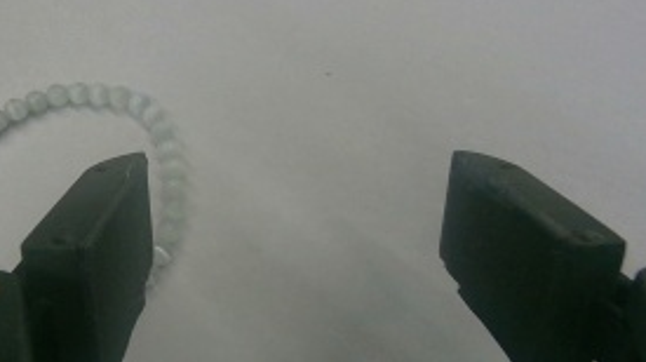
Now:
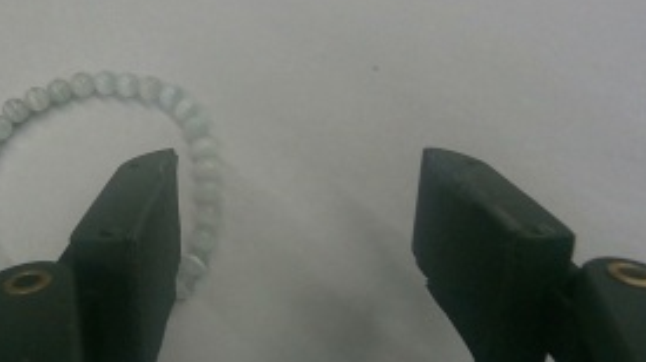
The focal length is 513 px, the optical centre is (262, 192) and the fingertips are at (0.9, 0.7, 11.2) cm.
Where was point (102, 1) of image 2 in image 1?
[76, 19]
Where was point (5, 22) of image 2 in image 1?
out of view
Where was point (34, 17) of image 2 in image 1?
[13, 35]
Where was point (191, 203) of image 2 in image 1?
[159, 201]
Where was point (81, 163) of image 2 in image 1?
[56, 166]
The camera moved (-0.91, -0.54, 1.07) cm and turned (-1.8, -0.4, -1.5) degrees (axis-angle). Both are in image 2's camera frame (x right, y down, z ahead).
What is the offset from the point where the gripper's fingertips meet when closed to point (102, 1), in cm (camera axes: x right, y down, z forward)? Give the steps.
Match in image 1: (76, 19)
Lens distortion: small
With the camera's turn undone = (76, 19) rotated by (1.8, 0.4, 1.5) degrees = (83, -4)
Parallax in x = 83 - 102 = -19 px
Pixels from centre = 83 - 262 = -179 px
Depth = (focal length · move right - pixels from centre · move ahead) / parallax = (513 · (-0.91) - (-179) · 1.07) / (-19) = (-466.83 - (-191.53)) / (-19) = -275.3 / (-19) = 14.5 cm
Right of the camera = (x - centre x) · depth / focal length = (102 - 262) · 14.5 / 513 = -4.5 cm
Down from the camera = (y - centre y) · depth / focal length = (1 - 192) · 14.5 / 513 = -5.4 cm
Offset = (right, down, depth) - fingertips = (-4.5, -5.4, 14.5) - (0.9, 0.7, 11.2) = (-5.4, -6.1, 3.3) cm
Between the fingers? no
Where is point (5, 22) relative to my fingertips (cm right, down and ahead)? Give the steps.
Match in image 1: out of view, so can't triangulate
Depth ≈ 13.7 cm
Right of the camera = (x - centre x) · depth / focal length = (5 - 262) · 13.7 / 513 = -6.9 cm
Down from the camera = (y - centre y) · depth / focal length = (22 - 192) · 13.7 / 513 = -4.5 cm
Offset = (right, down, depth) - fingertips = (-6.9, -4.5, 13.7) - (0.9, 0.7, 11.2) = (-7.8, -5.2, 2.5) cm
Between the fingers? no
